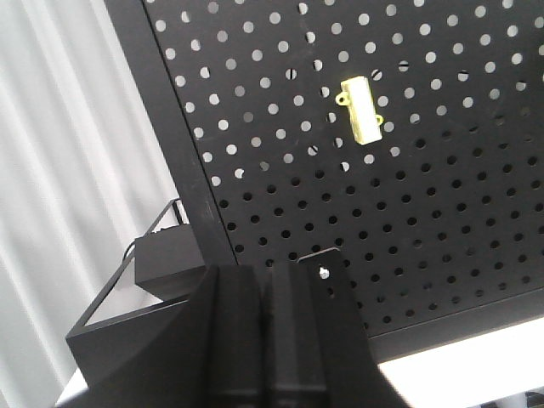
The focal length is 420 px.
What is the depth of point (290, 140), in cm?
25.4
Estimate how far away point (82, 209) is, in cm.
97.2
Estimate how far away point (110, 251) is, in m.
1.00
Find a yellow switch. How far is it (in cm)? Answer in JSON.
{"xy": [355, 97], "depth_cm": 23.5}
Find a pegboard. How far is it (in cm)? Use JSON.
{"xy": [429, 210], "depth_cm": 27.0}
